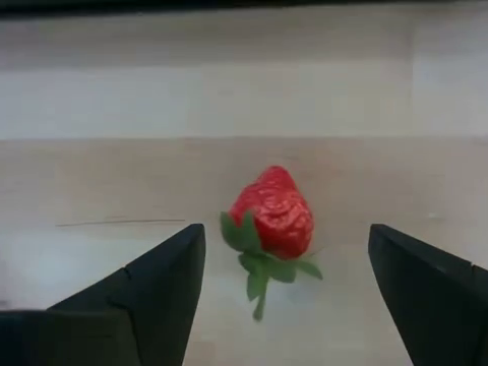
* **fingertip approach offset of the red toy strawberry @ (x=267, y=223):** 0.6 centimetres
